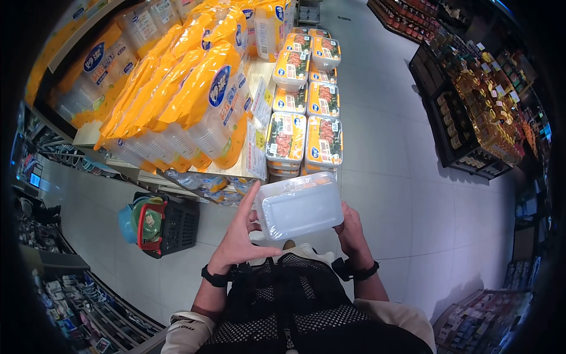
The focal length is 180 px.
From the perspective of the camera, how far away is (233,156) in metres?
0.50

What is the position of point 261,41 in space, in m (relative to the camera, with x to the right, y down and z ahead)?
(-0.103, -0.537, 0.571)

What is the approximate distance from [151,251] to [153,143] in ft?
2.61

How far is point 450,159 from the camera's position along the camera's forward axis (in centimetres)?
152.1

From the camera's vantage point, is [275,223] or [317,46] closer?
[275,223]

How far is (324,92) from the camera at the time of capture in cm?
62.5

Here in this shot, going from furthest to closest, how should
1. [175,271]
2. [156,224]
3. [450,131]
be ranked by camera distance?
[450,131] > [175,271] > [156,224]

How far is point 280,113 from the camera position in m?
0.58

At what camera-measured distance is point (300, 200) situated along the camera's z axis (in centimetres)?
30.7

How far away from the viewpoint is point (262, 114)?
53.3cm

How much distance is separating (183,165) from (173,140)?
0.13 meters

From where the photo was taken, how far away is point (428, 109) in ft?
6.07

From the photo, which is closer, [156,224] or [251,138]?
[251,138]

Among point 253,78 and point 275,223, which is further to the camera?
point 253,78

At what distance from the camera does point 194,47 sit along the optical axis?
14.24 inches

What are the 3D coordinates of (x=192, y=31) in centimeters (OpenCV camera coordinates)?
(-30.6, -47.0, 38.6)

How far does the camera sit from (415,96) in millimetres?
1903

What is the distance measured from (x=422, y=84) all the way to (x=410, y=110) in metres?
0.74

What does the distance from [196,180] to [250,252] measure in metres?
0.54

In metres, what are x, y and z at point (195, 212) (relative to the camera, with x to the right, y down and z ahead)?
(-0.711, 0.276, 1.266)

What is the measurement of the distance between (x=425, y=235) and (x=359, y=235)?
1.99 m

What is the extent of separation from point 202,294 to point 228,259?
0.414 feet

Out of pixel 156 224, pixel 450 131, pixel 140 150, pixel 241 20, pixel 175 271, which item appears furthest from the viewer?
pixel 450 131
